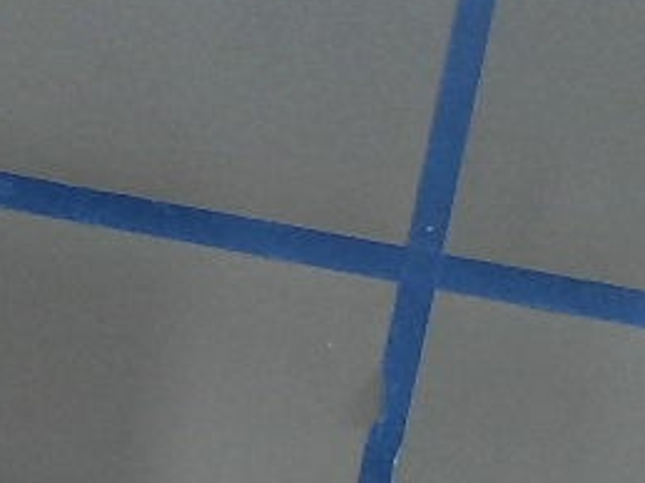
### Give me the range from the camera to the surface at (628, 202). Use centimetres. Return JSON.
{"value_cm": 32.9}

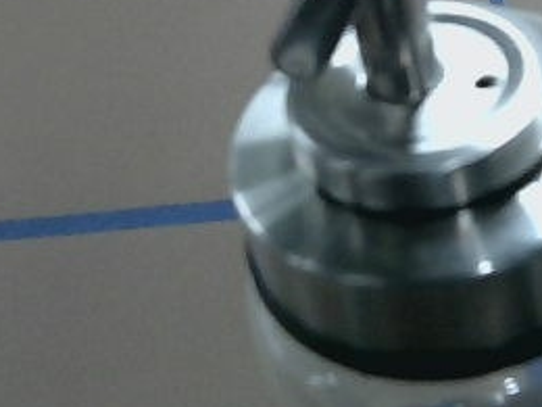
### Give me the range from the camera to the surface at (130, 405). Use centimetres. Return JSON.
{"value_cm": 30.4}

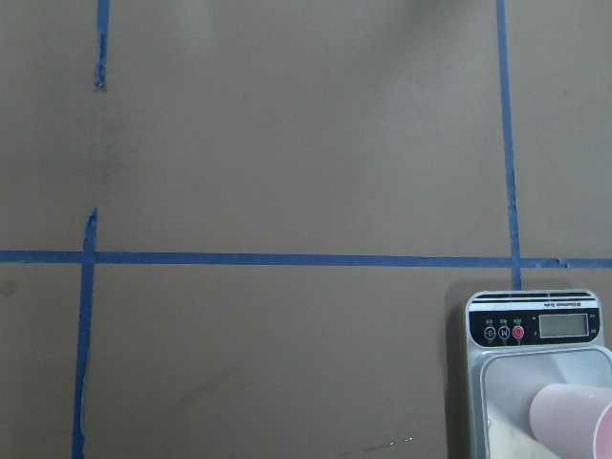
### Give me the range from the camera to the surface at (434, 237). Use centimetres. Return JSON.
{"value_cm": 43.3}

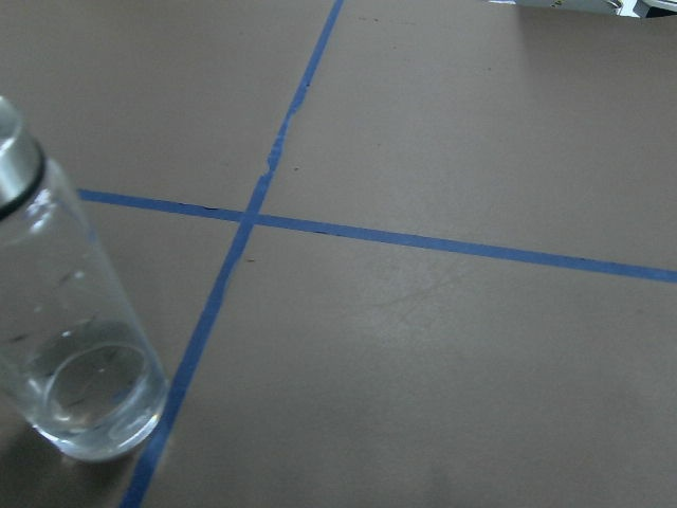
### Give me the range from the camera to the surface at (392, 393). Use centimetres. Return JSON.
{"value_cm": 26.7}

